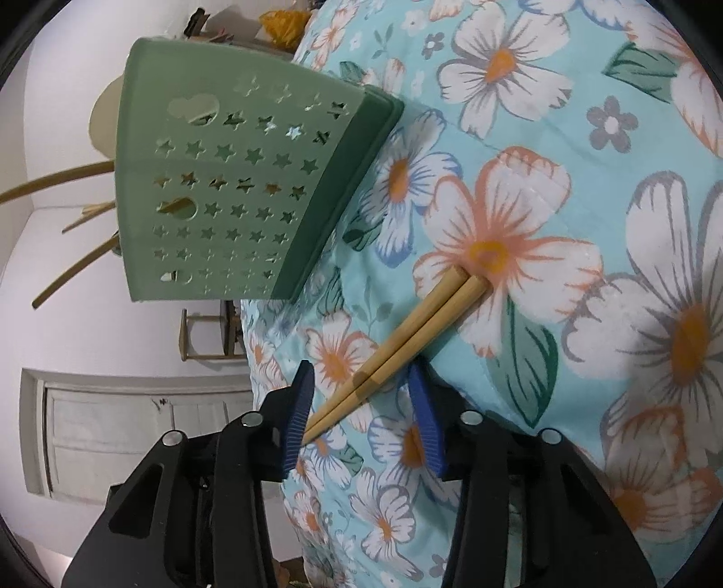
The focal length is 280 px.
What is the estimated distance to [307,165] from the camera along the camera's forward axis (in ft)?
0.462

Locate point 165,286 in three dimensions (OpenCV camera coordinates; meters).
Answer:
(-0.140, -0.009, 0.167)

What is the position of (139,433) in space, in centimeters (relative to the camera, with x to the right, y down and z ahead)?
(-146.2, 89.9, 126.6)

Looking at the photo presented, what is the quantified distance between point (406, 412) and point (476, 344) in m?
0.046

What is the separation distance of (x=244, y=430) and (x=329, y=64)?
247 mm

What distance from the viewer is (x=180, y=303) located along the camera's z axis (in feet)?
5.550

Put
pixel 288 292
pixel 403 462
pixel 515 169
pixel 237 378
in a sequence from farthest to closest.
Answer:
pixel 237 378 > pixel 288 292 > pixel 403 462 > pixel 515 169

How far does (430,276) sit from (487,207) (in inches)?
1.34

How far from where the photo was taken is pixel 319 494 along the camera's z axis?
184 millimetres

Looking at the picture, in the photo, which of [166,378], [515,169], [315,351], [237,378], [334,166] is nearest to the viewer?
[515,169]

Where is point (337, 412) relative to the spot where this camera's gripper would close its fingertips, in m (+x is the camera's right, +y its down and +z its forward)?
(-0.013, 0.027, 0.019)

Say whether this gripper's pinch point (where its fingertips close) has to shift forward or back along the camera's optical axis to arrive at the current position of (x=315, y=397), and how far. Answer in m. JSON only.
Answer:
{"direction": "forward", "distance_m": 0.051}

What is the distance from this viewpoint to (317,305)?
17.1cm

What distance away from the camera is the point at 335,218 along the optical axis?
0.168 metres

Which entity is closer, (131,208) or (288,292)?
(131,208)

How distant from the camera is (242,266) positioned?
18.6 centimetres

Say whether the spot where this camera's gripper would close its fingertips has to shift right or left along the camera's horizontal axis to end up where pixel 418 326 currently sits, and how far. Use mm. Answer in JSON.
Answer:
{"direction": "right", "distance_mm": 21}

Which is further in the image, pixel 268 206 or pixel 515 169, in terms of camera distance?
pixel 268 206

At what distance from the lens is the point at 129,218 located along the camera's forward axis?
11.3 centimetres

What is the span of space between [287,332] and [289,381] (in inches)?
1.76

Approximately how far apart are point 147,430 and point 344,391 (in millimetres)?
2010

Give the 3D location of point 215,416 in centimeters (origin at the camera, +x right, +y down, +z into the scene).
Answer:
(-99.8, 82.3, 164.3)

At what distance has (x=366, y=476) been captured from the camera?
5.16 inches

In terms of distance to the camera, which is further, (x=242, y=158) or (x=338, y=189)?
(x=338, y=189)

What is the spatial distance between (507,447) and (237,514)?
70 mm

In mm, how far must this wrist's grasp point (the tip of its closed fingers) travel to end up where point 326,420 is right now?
53

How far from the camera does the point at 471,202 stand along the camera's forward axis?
87 mm
